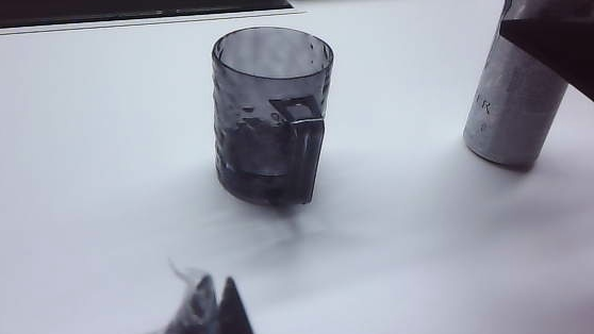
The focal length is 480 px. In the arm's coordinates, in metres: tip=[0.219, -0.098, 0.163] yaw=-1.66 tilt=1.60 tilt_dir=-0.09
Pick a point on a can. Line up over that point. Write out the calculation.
Can: pixel (520, 94)
Going straight down, the gripper lands: below the image
Offset right in the image: about 0.188 m
Offset up in the image: about 0.241 m
Image right, in the arm's axes = (cos(yaw), sin(yaw)) = (cos(-1.66), sin(-1.66)) = (-0.089, -0.996)
Image up, in the arm's axes = (-sin(yaw), cos(yaw)) = (0.996, -0.089)
Move = offset right * image right + offset up * image up = 0.188 * (-0.089, -0.996) + 0.241 * (0.996, -0.089) = (0.223, -0.209) m
Goal = tip + move = (0.219, -0.098) + (0.223, -0.209) = (0.442, -0.307) m
Distance to move = sqrt(0.223^2 + (-0.209)^2) = 0.306 m
Lined up to begin with (within 0.02 m)? 0.306 >= 0.02, so no
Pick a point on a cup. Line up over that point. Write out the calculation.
Cup: pixel (268, 110)
Going straight down, the gripper lands: below the image
Offset right in the image: about 0.012 m
Offset up in the image: about 0.182 m
Image right, in the arm's axes = (cos(yaw), sin(yaw)) = (cos(-1.66), sin(-1.66)) = (-0.089, -0.996)
Image up, in the arm's axes = (-sin(yaw), cos(yaw)) = (0.996, -0.089)
Move = offset right * image right + offset up * image up = 0.012 * (-0.089, -0.996) + 0.182 * (0.996, -0.089) = (0.180, -0.028) m
Goal = tip + move = (0.219, -0.098) + (0.180, -0.028) = (0.399, -0.126) m
Distance to move = sqrt(0.180^2 + (-0.028)^2) = 0.182 m
Lined up to begin with (within 0.02 m)? 0.182 >= 0.02, so no
